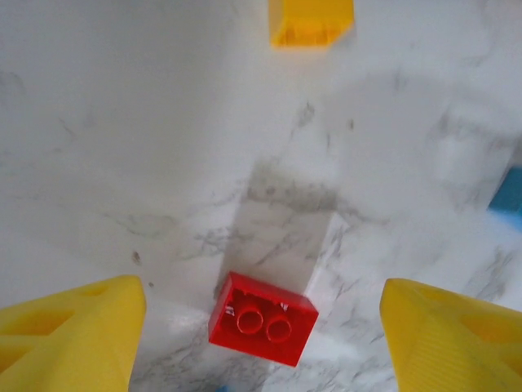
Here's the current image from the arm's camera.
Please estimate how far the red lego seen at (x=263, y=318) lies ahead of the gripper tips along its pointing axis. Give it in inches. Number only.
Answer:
1.6
